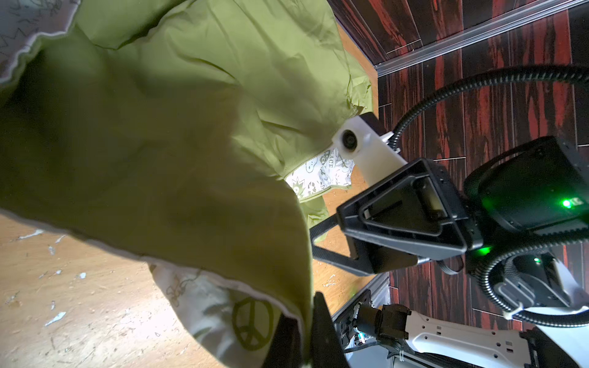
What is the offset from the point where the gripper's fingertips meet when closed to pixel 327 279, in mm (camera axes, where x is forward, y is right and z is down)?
(383, 55, 148)

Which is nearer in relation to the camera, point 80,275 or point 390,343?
point 80,275

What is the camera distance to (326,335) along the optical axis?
7.2 cm

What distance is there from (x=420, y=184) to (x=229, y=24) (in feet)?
0.85

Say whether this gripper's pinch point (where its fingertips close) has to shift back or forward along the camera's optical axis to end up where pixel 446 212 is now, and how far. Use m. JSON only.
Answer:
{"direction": "forward", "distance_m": 0.042}

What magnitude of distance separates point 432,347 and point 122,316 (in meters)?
0.53

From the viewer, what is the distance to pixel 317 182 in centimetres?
41.7

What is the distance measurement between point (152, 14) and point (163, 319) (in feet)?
0.93

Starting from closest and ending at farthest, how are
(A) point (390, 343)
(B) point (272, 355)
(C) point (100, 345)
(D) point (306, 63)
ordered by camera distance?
1. (B) point (272, 355)
2. (C) point (100, 345)
3. (D) point (306, 63)
4. (A) point (390, 343)

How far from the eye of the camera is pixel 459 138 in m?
0.67

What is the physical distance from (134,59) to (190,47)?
0.170 ft

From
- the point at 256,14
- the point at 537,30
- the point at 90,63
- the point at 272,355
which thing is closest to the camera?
the point at 272,355

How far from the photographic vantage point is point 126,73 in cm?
18.4

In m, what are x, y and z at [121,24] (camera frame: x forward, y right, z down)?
(0.176, -0.155, -0.129)

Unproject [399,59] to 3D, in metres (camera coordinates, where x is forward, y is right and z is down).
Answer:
(0.760, 0.351, -0.444)

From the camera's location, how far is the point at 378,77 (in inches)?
32.72

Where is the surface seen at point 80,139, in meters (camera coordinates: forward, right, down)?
(0.154, -0.167, -0.034)

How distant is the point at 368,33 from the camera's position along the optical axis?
2.099ft

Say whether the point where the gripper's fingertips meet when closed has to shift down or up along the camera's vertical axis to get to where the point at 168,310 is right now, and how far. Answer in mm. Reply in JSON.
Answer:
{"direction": "down", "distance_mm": 75}

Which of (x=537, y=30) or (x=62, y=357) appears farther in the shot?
(x=537, y=30)

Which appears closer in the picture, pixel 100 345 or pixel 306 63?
pixel 100 345

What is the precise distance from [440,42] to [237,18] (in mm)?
736

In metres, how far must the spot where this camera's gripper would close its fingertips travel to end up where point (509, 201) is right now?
0.18

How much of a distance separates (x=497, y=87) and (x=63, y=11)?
0.90 meters

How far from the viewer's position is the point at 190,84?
0.21 meters

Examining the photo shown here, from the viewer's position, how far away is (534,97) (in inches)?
22.48

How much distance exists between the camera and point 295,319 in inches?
2.89
